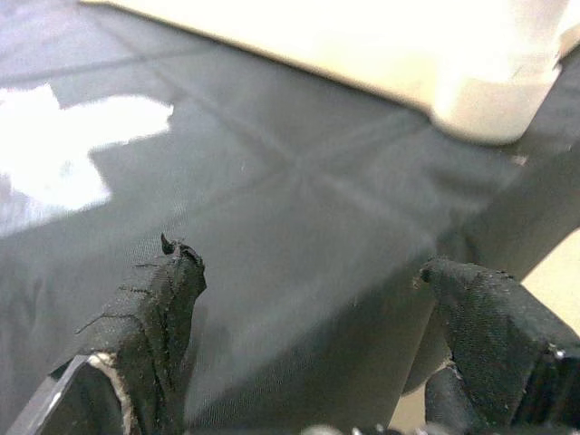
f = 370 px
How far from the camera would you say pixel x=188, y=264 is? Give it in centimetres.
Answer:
9.8cm
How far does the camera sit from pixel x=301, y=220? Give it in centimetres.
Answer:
15.2cm
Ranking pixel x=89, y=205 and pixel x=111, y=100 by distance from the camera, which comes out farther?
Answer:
Pixel x=111, y=100
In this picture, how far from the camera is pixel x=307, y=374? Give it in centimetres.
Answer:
11.4cm
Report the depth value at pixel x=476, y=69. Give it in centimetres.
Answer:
19.3cm
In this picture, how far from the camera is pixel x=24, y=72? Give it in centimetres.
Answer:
25.1cm
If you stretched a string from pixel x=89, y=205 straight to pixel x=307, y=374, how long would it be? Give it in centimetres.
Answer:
11.0cm
